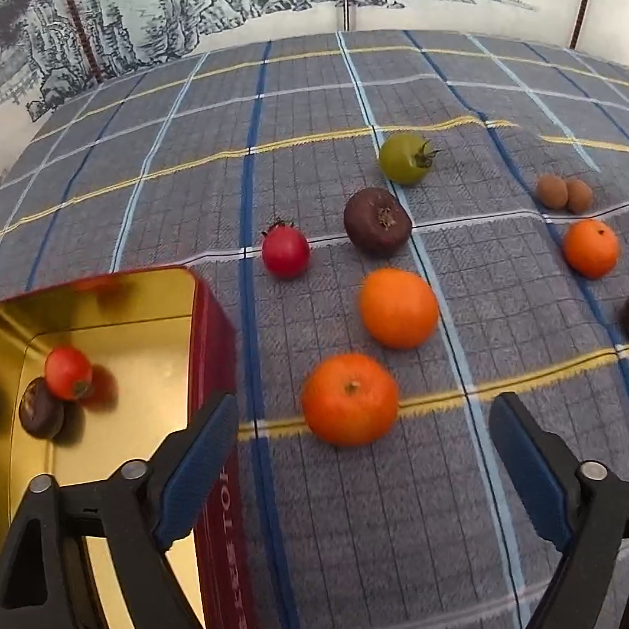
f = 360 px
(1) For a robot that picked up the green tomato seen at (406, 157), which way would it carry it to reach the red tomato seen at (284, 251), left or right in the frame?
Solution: Left.
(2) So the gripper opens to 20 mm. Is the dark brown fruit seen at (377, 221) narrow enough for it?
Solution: Nope.
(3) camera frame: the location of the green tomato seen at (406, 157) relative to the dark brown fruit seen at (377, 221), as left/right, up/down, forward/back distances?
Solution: Right 21 mm / up 51 mm / forward 31 mm.
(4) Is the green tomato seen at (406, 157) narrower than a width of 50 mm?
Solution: Yep.
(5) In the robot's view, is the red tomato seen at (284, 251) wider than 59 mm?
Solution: Nope.
